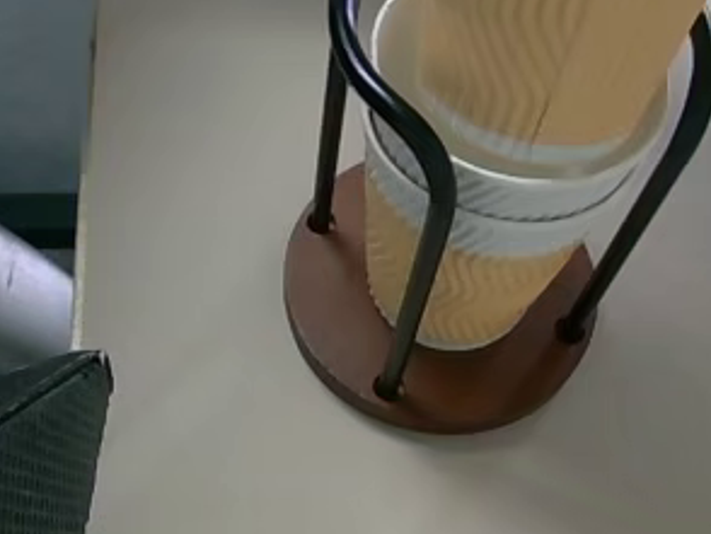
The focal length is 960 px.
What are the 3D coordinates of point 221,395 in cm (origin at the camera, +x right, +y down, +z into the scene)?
(-4.1, 3.9, 29.1)

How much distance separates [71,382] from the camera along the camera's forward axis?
0.090m

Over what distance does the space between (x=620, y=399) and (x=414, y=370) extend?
0.068m

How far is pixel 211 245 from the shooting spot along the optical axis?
318mm

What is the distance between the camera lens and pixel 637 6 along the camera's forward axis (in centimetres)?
17.6

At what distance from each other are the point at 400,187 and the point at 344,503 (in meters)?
0.101

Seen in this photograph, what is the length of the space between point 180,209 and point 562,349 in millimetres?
135

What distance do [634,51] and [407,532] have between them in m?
0.152

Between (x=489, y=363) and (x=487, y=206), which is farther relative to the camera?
(x=489, y=363)

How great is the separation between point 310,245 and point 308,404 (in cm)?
5.4

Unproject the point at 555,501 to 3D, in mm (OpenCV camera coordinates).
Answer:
(59, 70, 283)

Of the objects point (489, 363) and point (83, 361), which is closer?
point (83, 361)

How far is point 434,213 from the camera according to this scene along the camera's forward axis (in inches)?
8.17

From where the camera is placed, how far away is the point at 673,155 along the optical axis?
226 mm

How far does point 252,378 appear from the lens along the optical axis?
0.295m

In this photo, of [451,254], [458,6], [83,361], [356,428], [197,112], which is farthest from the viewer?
[197,112]

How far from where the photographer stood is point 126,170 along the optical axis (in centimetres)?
33.0

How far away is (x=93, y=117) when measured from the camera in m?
0.342

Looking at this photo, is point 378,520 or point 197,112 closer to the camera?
point 378,520

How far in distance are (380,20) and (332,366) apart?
0.113 meters

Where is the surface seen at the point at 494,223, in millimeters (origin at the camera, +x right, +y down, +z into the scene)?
(32, -10, 221)

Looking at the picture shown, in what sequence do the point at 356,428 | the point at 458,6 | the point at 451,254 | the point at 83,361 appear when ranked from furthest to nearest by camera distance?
the point at 356,428 > the point at 451,254 > the point at 458,6 > the point at 83,361

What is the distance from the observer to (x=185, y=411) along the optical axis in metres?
0.287
